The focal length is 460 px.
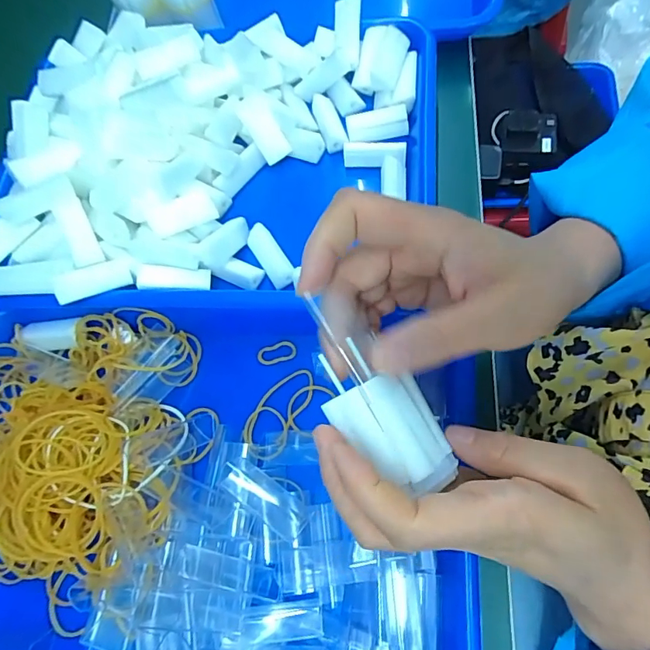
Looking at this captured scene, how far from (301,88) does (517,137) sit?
1.246 ft

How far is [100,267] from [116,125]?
108 mm

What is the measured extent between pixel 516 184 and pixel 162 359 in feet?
1.736

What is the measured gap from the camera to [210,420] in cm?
30.1

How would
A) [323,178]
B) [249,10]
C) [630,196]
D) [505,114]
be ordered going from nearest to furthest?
[630,196]
[323,178]
[249,10]
[505,114]

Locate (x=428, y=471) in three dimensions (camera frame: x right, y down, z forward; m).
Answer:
(0.042, 0.059, 0.176)

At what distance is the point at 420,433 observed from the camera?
0.602ft

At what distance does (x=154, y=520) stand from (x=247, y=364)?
0.109m

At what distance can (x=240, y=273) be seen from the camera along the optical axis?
32.0 centimetres

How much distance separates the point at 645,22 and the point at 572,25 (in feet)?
0.702

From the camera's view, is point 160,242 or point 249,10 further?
point 249,10

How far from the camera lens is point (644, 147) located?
24.3cm

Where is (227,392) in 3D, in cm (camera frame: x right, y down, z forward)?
(-6.5, 4.6, 31.2)

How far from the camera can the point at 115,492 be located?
0.891 ft

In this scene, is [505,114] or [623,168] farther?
[505,114]

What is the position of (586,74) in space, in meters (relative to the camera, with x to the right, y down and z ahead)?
(0.383, -0.364, 0.663)

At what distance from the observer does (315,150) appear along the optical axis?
0.355 meters

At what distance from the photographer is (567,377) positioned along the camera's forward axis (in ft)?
0.792

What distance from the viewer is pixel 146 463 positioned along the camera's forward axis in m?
0.278

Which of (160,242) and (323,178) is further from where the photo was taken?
(323,178)

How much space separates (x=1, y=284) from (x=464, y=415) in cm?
30.6

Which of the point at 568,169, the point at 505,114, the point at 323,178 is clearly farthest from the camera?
the point at 505,114

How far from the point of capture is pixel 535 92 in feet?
2.219
